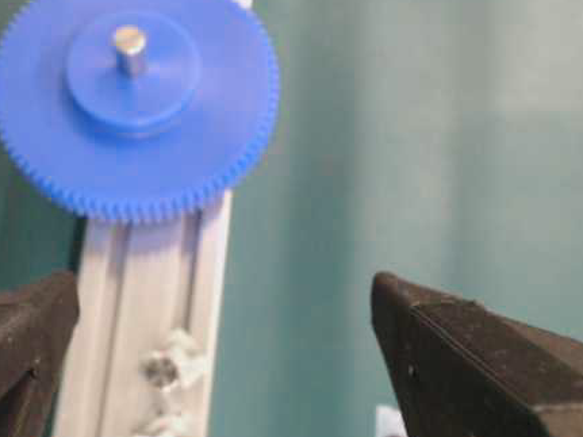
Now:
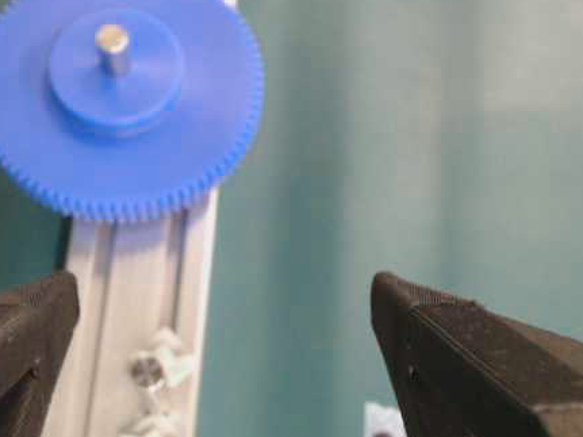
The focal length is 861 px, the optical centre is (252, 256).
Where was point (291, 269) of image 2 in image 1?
[303, 271]
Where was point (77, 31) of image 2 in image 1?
[94, 32]
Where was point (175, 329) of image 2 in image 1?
[188, 329]
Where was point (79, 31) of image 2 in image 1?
[96, 32]
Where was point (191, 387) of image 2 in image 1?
[204, 388]
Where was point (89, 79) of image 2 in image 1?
[106, 79]
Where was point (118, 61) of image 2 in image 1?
[134, 62]
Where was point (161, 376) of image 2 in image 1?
[176, 377]
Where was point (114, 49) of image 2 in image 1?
[131, 50]
